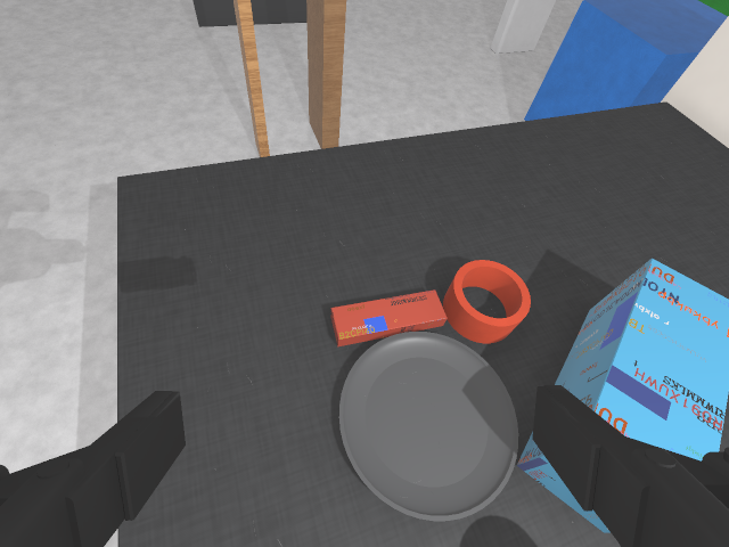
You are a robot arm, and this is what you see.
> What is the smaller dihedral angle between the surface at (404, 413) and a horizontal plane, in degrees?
0°.
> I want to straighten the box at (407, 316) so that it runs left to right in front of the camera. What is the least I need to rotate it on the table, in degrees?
15°.
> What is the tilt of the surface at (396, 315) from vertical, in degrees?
90°.
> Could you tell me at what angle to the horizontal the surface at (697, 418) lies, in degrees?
0°.
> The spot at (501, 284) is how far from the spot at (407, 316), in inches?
6 inches.
